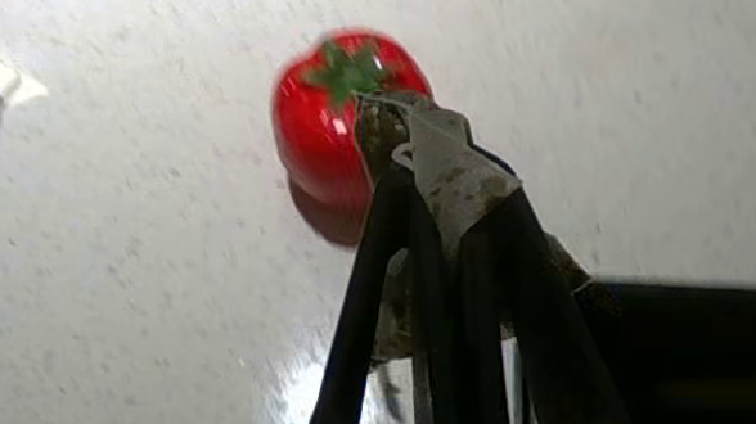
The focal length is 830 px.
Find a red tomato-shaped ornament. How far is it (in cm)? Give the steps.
Pixel: (354, 63)
Edges: (297, 184), (384, 35)
Size in the image = sqrt((384 - 297)^2 + (184 - 35)^2) = 173 px
True size ≈ 7.7 cm
Depth = focal length * true size / size in the image = 830 * 7.7 / 173 = 36.9 cm
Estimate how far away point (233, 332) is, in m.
0.38
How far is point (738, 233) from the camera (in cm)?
38.8
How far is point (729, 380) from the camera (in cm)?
28.3
